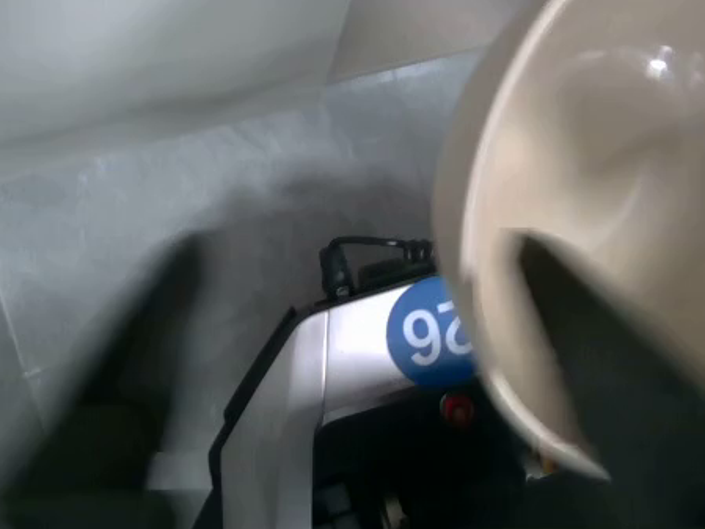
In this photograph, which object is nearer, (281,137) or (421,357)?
(421,357)

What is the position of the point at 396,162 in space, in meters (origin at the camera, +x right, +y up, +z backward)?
(0.055, 0.130, -0.663)

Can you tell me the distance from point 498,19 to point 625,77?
43.3 cm

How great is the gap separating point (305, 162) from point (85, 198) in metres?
0.270

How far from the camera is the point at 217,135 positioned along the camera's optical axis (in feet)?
2.056

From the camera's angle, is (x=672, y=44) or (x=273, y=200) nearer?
(x=672, y=44)

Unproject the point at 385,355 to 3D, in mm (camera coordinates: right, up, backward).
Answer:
(29, -81, -457)

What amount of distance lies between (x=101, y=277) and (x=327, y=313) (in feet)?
1.111

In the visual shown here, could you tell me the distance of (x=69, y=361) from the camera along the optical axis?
0.631m

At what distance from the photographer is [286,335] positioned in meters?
0.449

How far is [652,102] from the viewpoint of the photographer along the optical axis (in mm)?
168

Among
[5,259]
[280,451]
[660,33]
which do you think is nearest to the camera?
[660,33]

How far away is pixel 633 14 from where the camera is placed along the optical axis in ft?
0.483

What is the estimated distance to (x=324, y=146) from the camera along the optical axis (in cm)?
64.7

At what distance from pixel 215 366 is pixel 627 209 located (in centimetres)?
56.3

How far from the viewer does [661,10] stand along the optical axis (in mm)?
147

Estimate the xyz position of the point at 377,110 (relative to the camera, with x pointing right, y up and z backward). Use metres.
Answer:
(0.031, 0.194, -0.655)

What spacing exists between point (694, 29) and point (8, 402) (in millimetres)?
700

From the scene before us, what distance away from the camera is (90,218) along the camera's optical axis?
23.92 inches

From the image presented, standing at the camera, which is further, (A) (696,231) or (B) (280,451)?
(B) (280,451)

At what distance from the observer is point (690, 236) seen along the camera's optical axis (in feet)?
0.592

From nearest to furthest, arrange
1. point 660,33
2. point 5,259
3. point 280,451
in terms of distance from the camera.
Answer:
1. point 660,33
2. point 280,451
3. point 5,259
